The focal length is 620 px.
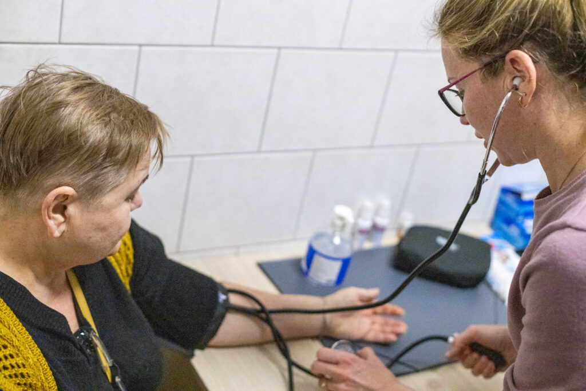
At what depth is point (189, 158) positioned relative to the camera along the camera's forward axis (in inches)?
55.6

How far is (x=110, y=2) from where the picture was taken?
3.82ft

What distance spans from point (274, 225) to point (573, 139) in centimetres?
94

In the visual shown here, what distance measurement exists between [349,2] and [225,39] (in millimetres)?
320

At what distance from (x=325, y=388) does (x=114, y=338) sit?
43 cm

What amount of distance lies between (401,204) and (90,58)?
1012mm

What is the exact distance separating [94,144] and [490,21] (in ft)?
1.78

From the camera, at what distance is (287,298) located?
1368mm

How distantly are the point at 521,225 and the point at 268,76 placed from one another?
985 mm

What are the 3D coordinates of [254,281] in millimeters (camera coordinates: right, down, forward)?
(-94, 213, 1540)

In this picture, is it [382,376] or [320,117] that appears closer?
[382,376]

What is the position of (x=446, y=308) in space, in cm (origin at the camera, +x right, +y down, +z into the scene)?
(38, 28, 156)

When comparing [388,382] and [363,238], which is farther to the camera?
[363,238]

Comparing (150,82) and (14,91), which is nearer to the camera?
(14,91)

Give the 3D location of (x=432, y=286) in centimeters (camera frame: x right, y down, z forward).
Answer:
(37, 24, 164)

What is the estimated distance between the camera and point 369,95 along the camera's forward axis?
1.59 m

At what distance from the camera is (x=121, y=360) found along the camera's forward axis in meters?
1.05

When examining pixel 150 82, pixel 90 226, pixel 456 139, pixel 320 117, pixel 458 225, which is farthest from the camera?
pixel 456 139

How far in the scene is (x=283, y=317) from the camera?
4.39ft

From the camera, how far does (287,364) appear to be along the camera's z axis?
1.28m

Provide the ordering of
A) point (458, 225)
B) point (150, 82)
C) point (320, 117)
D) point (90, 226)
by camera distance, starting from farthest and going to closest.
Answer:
point (320, 117) → point (150, 82) → point (458, 225) → point (90, 226)

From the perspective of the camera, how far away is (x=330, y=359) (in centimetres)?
122

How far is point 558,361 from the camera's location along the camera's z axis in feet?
2.56
